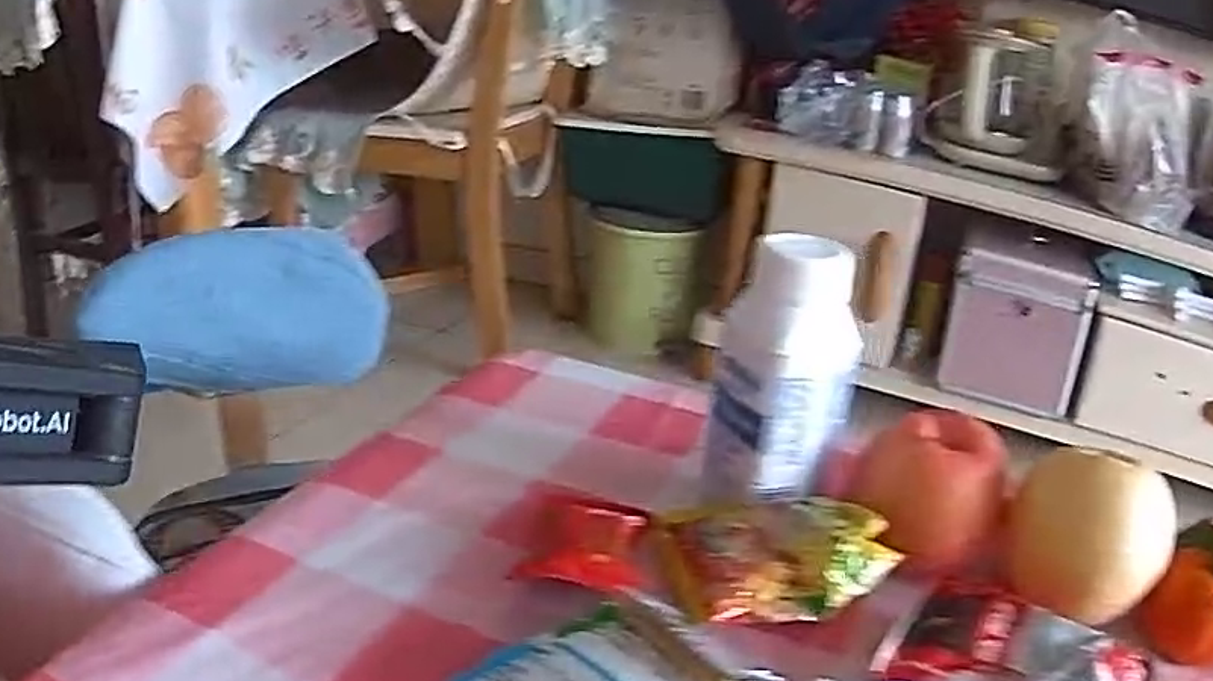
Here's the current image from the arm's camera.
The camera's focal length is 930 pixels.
Which way, left or right, should the box seen at [1019, 314] be dragged across the image to reach the white bottle?

left

Is the white bottle narrow enough to fit between the fingers when they open to 10 centimeters? Return a boolean.

True

With the box seen at [1019, 314] as the destination, does the white bottle travel closer to the camera or farther from the camera?

farther

